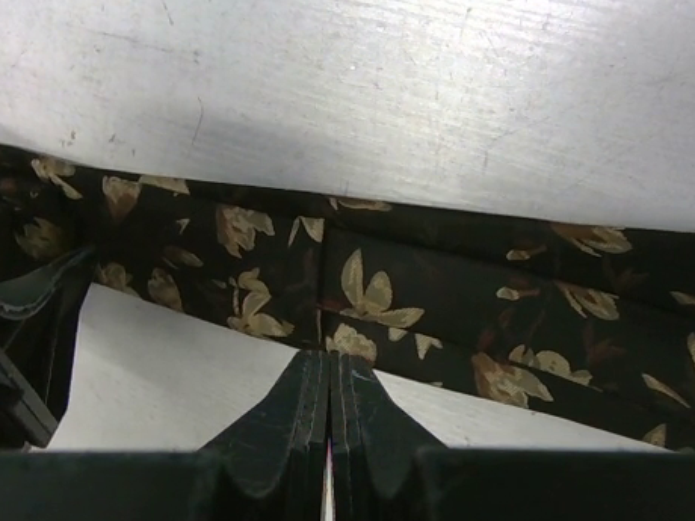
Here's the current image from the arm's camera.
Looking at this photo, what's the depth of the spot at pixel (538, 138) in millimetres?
Approx. 191 mm.

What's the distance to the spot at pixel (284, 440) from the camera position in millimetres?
Approx. 83 mm.

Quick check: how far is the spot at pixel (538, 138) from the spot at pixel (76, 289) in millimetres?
Approx. 191 mm.

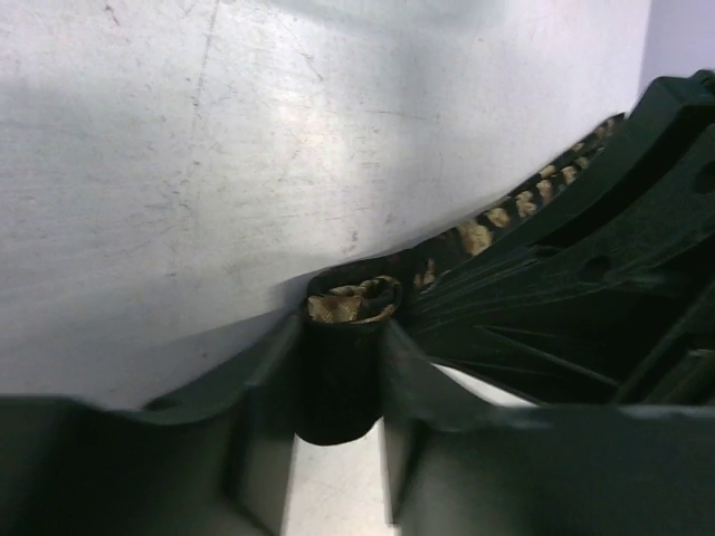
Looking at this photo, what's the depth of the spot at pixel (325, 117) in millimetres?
Approx. 150 mm.

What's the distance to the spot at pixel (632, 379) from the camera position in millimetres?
Approx. 131 mm.

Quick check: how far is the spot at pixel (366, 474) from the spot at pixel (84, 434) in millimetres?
Approx. 193 mm.

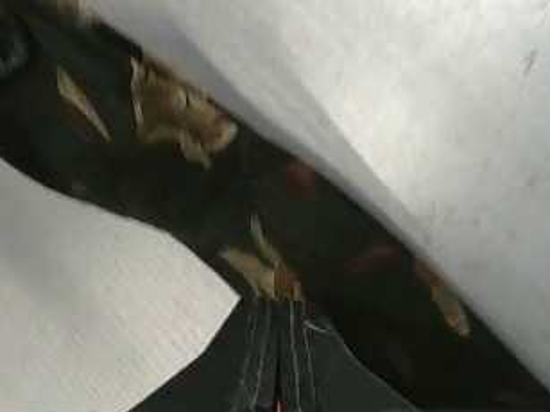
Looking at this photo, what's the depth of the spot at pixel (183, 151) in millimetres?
Approx. 153 mm.

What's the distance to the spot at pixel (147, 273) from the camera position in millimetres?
Approx. 194 mm.

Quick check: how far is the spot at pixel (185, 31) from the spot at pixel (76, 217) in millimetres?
Approx. 63 mm.

